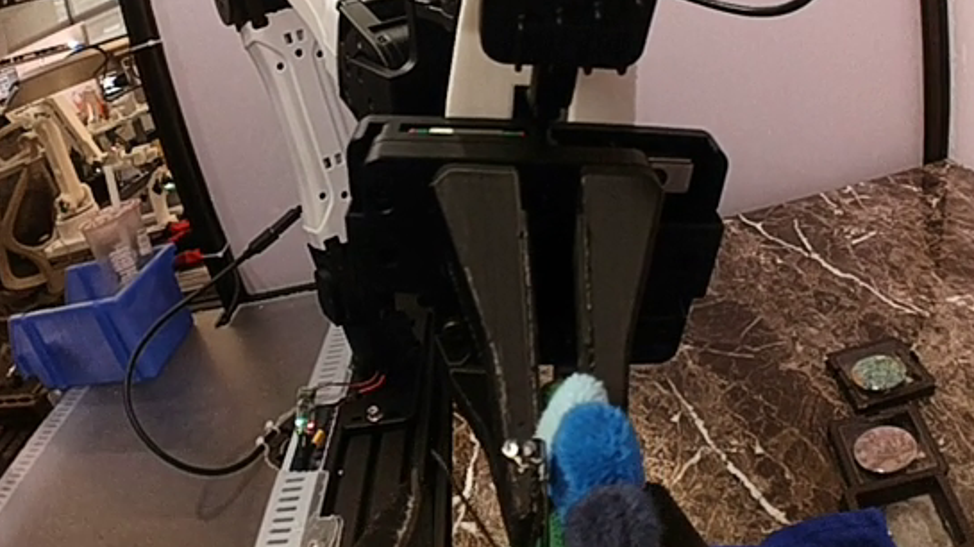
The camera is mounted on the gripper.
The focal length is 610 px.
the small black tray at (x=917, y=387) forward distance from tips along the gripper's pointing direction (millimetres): 222
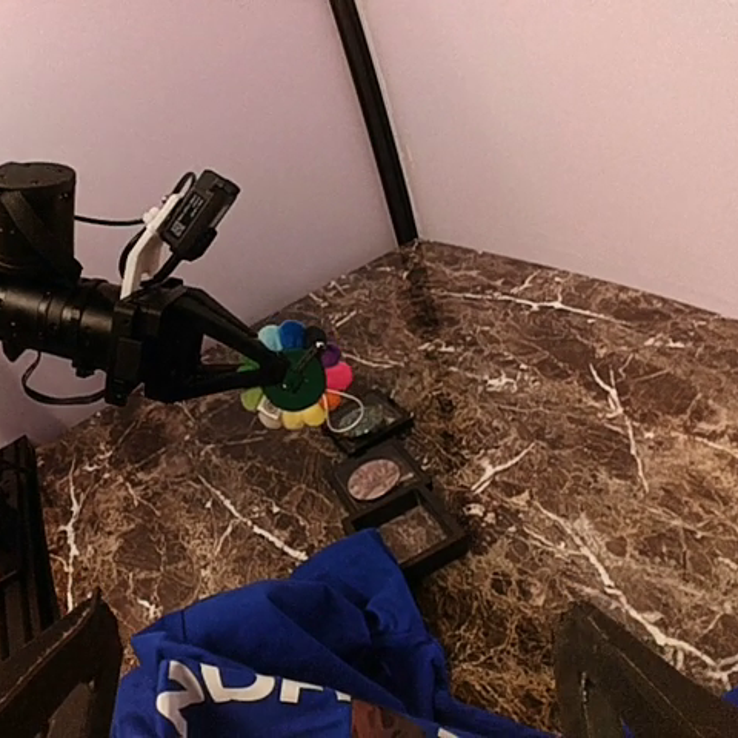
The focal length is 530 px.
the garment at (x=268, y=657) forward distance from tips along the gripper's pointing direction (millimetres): 80
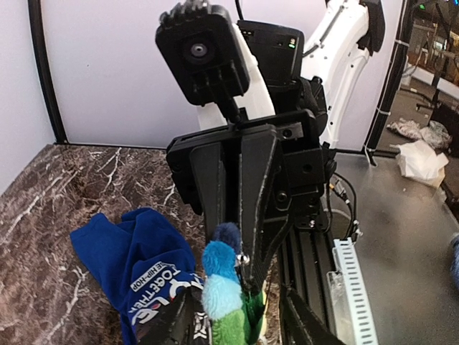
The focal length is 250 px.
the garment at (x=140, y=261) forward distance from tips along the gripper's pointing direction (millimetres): 179
